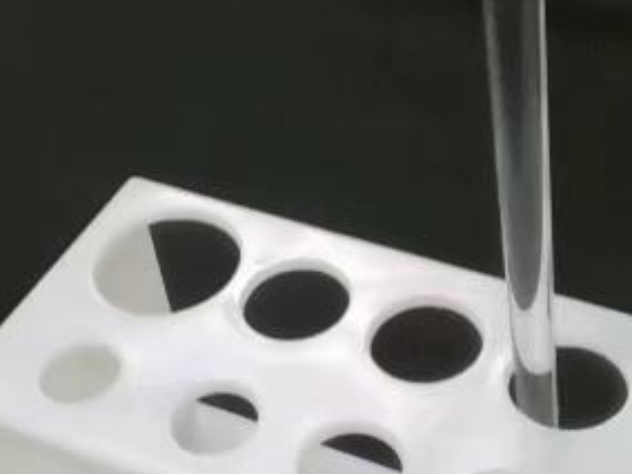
Query: I'd like the distance from the camera to the spot at [83, 74].
[A] 12 cm
[B] 6 cm
[C] 25 cm
[D] 50 cm
Result: D
Query: How far away does the spot at [415, 174] sit from the point where this was shot?
[A] 6 cm
[B] 44 cm
[C] 12 cm
[D] 23 cm
Result: B
Query: i need the depth for the spot at [403, 201]
[A] 10 cm
[B] 43 cm
[C] 90 cm
[D] 20 cm
Result: B
Query: How far apart, point to point, are the spot at [590, 339] and the spot at [415, 174]?
[A] 18 cm
[B] 36 cm
Result: A
